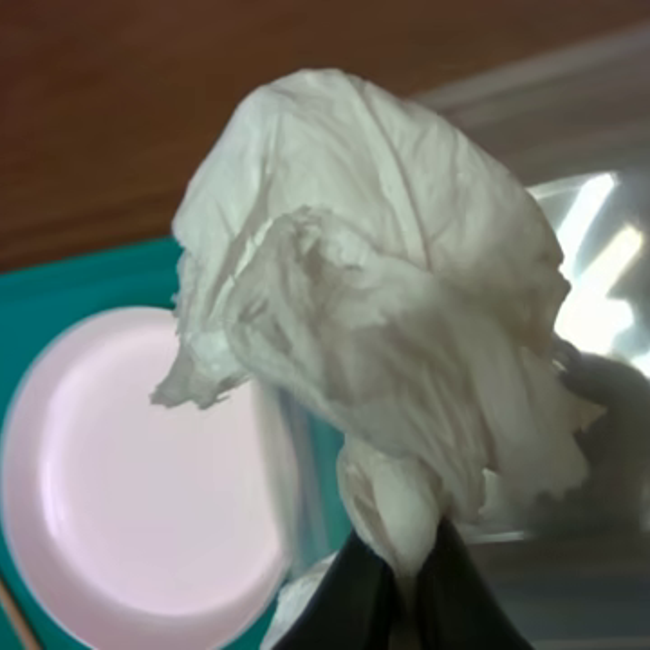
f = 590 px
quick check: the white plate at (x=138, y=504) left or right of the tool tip Left.
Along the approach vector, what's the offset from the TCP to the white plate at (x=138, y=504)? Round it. 18 cm.
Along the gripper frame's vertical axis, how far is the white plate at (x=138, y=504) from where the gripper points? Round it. 16 cm down.
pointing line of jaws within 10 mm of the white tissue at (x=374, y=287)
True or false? False.
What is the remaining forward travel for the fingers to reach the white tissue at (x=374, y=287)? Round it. 3 cm.
